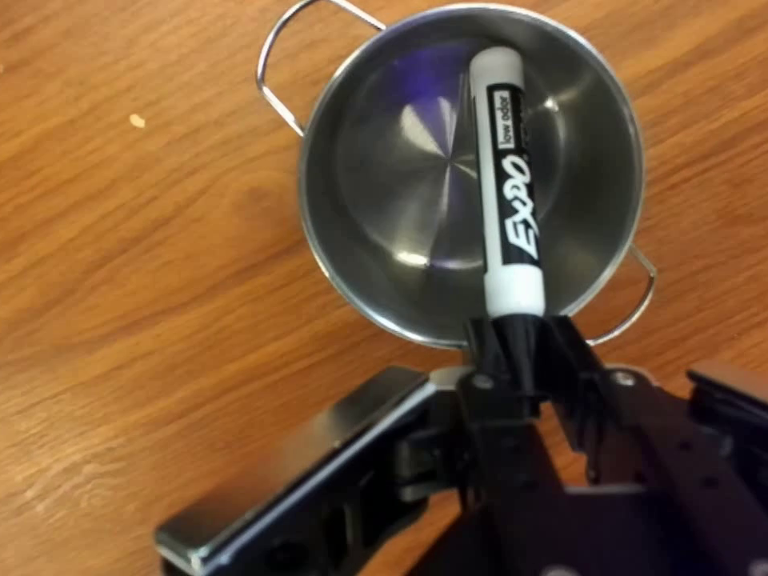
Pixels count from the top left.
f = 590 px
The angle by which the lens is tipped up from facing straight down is 19 deg.
